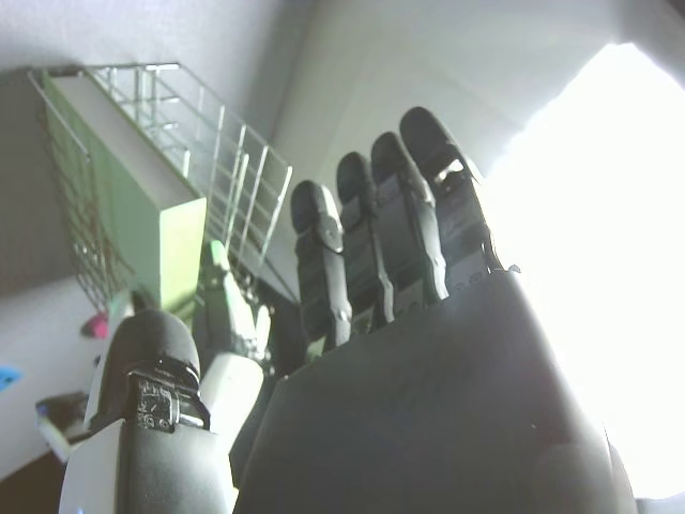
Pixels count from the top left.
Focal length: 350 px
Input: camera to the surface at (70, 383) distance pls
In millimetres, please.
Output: About 479 mm from the camera.
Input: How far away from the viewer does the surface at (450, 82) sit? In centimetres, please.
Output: I'd say 34.9 cm.
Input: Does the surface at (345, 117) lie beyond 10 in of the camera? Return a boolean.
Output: True
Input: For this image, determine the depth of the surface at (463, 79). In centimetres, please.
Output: Its depth is about 34.2 cm.
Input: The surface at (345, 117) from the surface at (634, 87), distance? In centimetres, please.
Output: roughly 28.5 cm
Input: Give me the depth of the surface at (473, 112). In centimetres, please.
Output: 34.9 cm, roughly.
